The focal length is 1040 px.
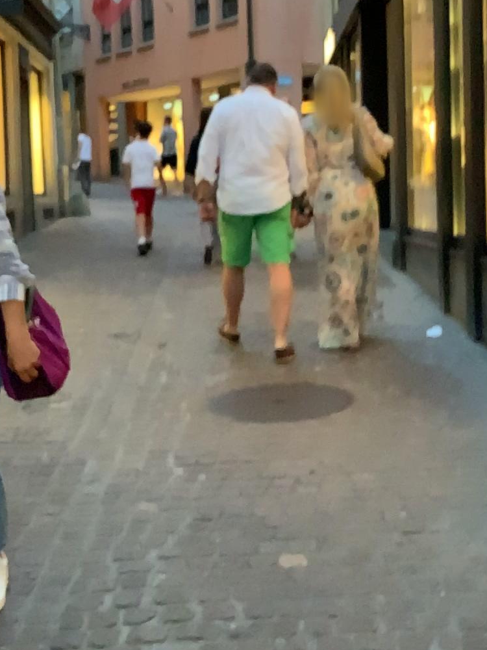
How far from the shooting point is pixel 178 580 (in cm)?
324

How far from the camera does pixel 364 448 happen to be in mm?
4452

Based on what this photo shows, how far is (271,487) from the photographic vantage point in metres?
4.02

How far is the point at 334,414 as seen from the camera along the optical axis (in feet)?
16.3

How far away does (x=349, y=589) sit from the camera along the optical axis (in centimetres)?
313

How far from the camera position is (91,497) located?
398 centimetres
